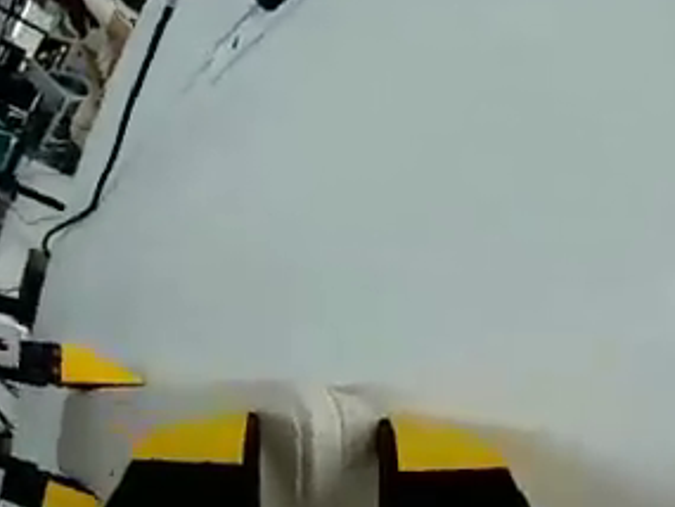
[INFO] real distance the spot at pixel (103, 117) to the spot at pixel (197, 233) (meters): 0.52
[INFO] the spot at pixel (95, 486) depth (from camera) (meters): 0.23
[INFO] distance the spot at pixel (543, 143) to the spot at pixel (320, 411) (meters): 0.10
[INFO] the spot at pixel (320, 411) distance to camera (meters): 0.13
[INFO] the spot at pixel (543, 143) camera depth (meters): 0.13
